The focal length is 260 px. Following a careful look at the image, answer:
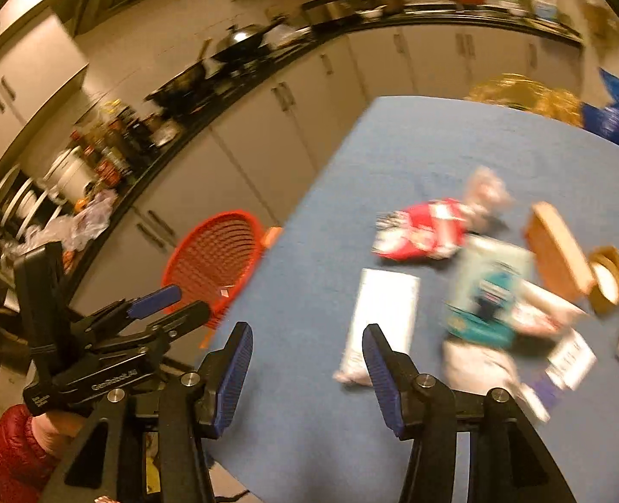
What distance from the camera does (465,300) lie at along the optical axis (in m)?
0.166

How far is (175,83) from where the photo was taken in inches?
32.52

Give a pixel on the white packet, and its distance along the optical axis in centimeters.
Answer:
(382, 312), 23.4 centimeters

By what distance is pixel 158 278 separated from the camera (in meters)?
0.815

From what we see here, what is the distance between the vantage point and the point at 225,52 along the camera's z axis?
99.9cm

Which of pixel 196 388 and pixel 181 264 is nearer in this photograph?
pixel 196 388

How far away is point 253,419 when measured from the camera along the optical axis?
0.745 ft

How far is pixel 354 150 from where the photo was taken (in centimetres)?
42.0

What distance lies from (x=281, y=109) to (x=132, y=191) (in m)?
0.732

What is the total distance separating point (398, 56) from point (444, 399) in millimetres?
1727

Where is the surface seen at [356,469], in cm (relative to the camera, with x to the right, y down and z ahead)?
(4.2, 18.8, 16.8)

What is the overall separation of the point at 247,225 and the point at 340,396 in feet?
1.023

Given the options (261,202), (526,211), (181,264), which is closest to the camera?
(526,211)

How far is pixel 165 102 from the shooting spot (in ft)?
2.910

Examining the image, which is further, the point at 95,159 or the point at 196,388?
the point at 95,159

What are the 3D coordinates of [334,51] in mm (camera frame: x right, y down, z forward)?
(145, -1151, 1194)

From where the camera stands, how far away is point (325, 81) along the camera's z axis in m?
1.220

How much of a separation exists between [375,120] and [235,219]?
32.4 centimetres
